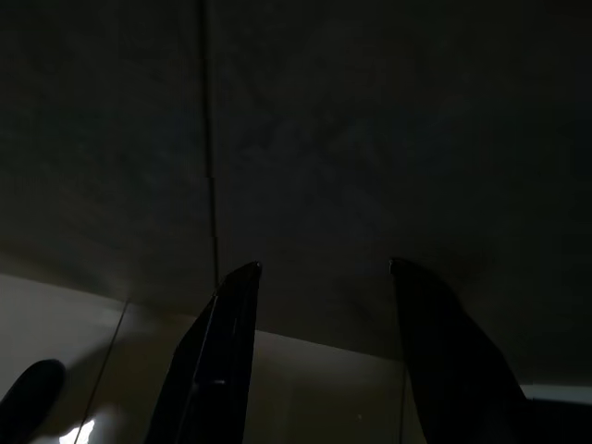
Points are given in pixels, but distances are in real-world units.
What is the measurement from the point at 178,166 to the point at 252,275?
132mm

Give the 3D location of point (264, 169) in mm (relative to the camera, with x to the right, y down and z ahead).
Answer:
(-16, -23, 197)

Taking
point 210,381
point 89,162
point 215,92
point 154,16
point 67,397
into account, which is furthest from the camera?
point 67,397

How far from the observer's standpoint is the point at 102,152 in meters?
0.21

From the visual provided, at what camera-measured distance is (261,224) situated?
0.806 ft

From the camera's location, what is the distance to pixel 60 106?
18.0 centimetres

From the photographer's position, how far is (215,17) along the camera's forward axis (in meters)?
0.12

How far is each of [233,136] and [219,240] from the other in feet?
0.45

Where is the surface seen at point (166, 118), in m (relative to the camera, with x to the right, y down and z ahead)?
(-0.059, -0.044, 0.172)

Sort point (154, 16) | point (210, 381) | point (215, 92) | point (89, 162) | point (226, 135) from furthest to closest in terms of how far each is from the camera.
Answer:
point (89, 162), point (226, 135), point (215, 92), point (154, 16), point (210, 381)

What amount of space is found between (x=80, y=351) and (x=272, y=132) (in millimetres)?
664

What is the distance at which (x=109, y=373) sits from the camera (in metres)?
0.63

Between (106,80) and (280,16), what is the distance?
0.09 metres

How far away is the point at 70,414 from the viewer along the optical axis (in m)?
0.61

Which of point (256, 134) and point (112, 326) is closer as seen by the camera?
point (256, 134)

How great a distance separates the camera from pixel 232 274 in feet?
0.33

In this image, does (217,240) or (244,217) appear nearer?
(244,217)

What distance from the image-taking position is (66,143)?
8.33 inches

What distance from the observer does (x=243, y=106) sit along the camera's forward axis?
0.16 meters

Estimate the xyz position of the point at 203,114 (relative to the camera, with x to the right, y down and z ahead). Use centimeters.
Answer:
(-4.0, -4.4, 16.4)

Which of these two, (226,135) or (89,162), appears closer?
(226,135)

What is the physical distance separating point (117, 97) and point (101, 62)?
0.02 meters
